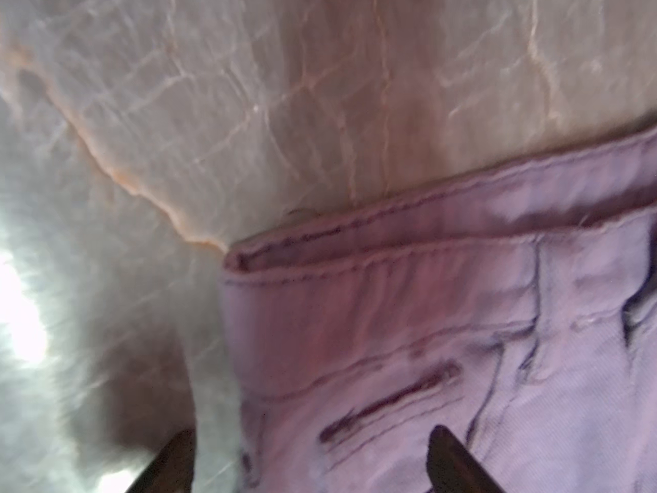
Comparing how far pixel (311, 190) and pixel (538, 337) are from the camera, the nearer is pixel (311, 190).
The front-to-back separation from pixel (464, 416) back to pixel (604, 472) is 0.034 m.
From the viewpoint of this photo, pixel (327, 472) is 0.104 m away.
